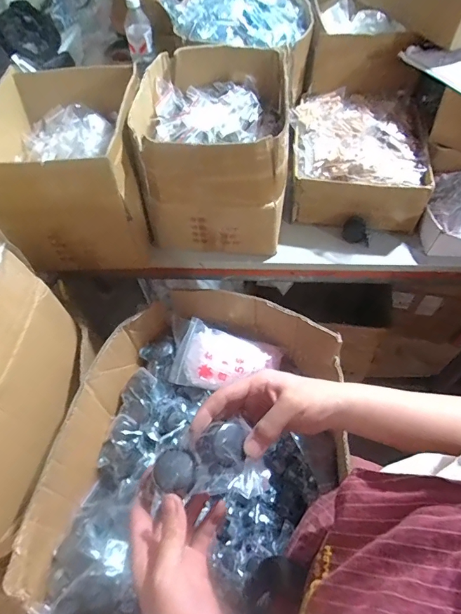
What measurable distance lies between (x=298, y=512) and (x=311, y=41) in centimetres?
97.0

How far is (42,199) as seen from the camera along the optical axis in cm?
62.8

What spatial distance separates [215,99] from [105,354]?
0.549m

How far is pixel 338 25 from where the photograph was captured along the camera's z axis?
1050 millimetres

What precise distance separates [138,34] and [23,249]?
73.6 centimetres

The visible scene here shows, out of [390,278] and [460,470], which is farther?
[390,278]

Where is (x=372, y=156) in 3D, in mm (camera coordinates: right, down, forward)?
(269, -286, 744)

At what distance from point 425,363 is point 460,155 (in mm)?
844

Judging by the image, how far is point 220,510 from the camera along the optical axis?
0.397 m

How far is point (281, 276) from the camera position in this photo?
31.83 inches

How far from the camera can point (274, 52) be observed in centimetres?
77.7

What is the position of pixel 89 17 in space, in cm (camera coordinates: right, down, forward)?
(-44.9, -92.5, 125.3)

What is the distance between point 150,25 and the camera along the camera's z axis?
1.053 metres

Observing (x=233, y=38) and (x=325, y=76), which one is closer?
(x=233, y=38)

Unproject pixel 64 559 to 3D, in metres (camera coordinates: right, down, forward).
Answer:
(-0.260, 0.396, 0.614)

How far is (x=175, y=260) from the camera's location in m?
0.786

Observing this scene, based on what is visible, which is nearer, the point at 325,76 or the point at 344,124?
the point at 344,124

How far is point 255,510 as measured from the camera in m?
0.730

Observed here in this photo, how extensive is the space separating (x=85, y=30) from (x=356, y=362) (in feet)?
4.426

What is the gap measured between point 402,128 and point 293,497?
0.777 m

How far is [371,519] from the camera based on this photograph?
12.21 inches

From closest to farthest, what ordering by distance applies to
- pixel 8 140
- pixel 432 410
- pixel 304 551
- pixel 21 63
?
pixel 304 551 < pixel 432 410 < pixel 8 140 < pixel 21 63

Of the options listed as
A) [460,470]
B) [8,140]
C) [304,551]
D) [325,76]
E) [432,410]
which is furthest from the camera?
[325,76]
